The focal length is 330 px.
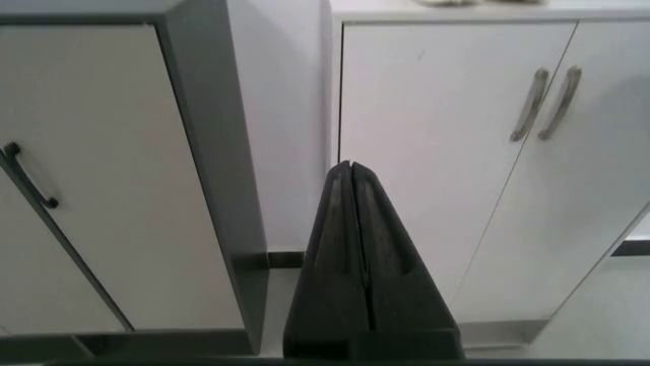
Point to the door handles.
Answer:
(535,102)

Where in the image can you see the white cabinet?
[437, 132]

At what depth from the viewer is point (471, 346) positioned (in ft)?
2.58
